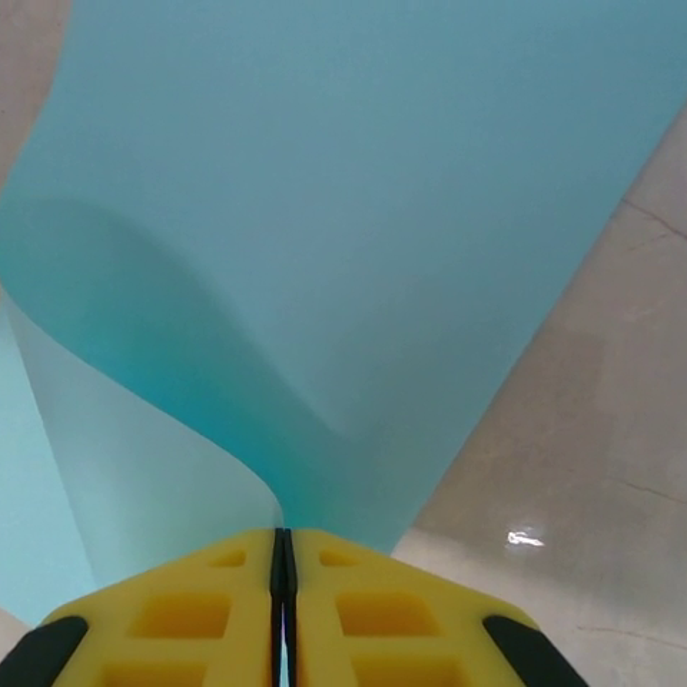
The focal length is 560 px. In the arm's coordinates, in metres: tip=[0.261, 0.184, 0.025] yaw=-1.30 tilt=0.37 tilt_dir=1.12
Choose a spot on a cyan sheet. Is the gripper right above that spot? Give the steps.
Cyan sheet: pixel (292, 225)
Where the gripper would land: (308, 508)
Gap right in the image ≈ -0.003 m
Gap up in the image ≈ 0.054 m
Image right, in the arm's axes = (cos(yaw), sin(yaw)) = (cos(-1.30), sin(-1.30)) = (0.267, -0.964)
Image up, in the arm's axes = (-sin(yaw), cos(yaw)) = (0.964, 0.267)
Move = gap right * image right + gap up * image up = -0.003 * (0.267, -0.964) + 0.054 * (0.964, 0.267) = (0.051, 0.017) m
Target = tip + move = (0.261, 0.184) + (0.051, 0.017) = (0.312, 0.201) m
Length of the move = sqrt(0.051^2 + 0.017^2) = 0.054 m
Lined up (within 0.02 m)? 0.054 >= 0.02, so no
